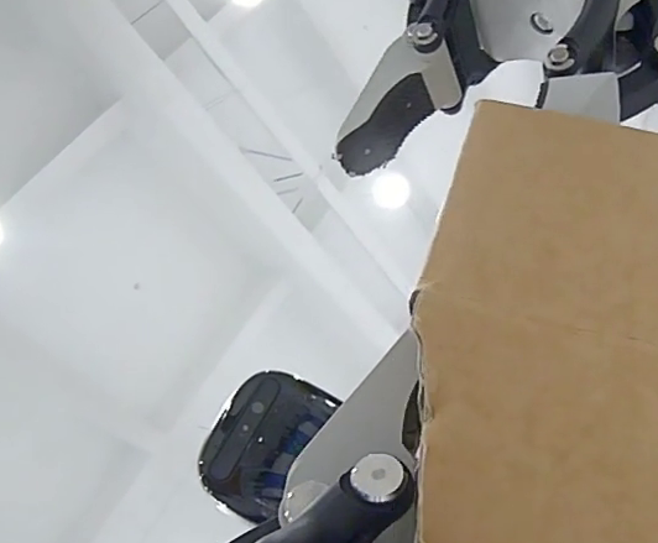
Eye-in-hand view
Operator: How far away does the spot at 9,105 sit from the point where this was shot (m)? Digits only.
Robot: 3.503
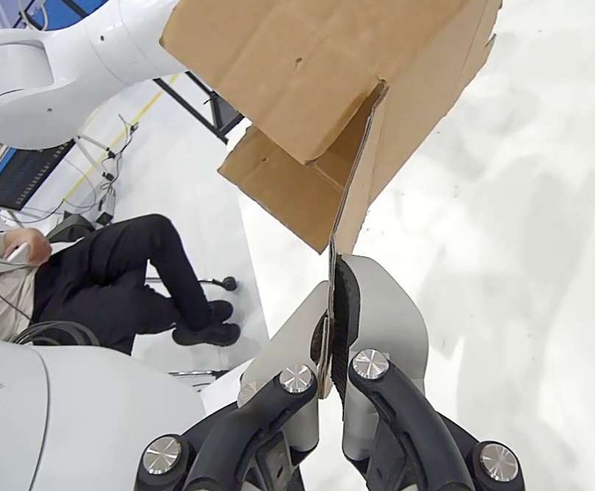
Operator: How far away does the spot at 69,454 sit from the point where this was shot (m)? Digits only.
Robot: 0.296
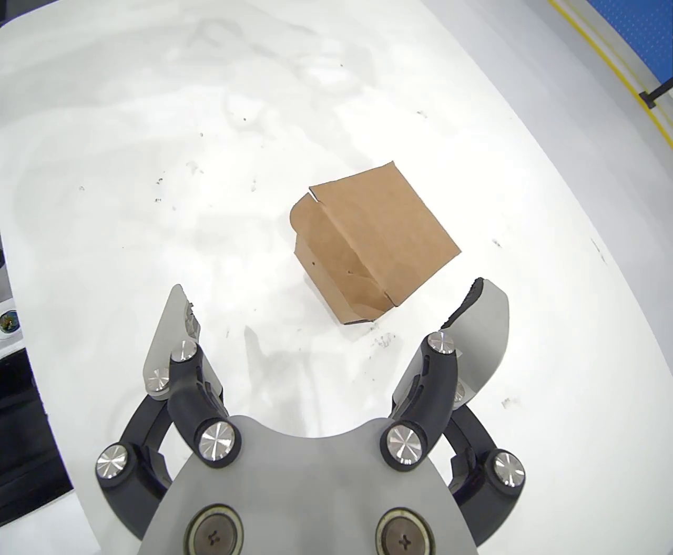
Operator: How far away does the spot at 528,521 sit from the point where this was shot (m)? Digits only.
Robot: 0.199
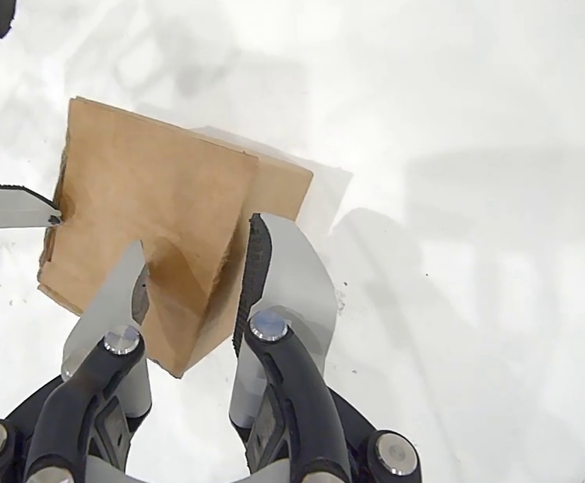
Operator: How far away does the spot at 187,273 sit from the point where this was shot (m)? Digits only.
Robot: 0.114
